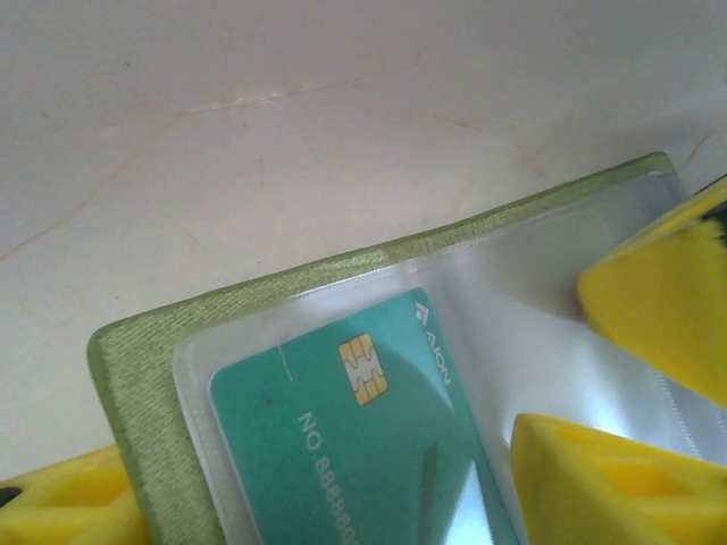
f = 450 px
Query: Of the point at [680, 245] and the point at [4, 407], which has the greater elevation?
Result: point at [680, 245]
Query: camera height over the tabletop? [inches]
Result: 4.0
